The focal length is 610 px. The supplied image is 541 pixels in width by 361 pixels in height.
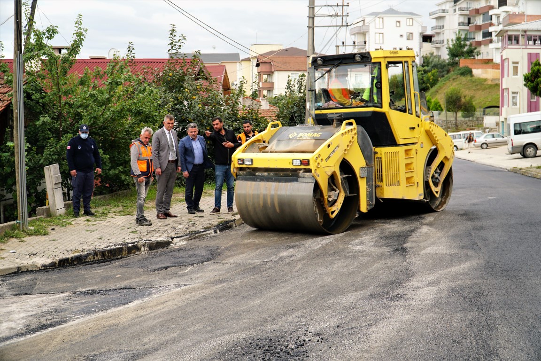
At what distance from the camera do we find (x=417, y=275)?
6832mm

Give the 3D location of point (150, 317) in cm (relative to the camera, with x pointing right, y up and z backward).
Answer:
(-108, -123, -553)

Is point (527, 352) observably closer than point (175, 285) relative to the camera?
Yes

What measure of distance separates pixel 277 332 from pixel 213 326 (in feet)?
1.83

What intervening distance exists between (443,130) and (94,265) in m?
7.74

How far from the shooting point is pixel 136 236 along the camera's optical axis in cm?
940

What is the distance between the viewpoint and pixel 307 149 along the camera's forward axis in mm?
9539

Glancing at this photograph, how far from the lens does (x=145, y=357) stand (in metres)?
4.55

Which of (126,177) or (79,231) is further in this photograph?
(126,177)

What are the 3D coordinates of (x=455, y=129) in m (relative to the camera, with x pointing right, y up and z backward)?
(19.54, 5.33, -64.81)

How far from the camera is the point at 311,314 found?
18.0 ft

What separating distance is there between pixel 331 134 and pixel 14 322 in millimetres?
5680

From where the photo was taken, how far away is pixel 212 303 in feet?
19.3

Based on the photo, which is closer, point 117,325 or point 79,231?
point 117,325

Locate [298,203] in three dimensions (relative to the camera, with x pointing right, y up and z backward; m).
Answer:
(0.42, -0.34, -9.10)

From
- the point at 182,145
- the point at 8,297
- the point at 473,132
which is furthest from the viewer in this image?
the point at 473,132

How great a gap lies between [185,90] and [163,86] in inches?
29.1

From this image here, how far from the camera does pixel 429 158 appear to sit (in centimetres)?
1234

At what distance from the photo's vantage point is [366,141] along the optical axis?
33.7ft

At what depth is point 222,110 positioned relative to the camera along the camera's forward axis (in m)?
17.5

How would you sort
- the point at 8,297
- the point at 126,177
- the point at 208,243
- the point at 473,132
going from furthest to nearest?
the point at 473,132
the point at 126,177
the point at 208,243
the point at 8,297

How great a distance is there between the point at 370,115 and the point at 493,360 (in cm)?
667

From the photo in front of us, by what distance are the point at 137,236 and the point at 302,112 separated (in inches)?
514
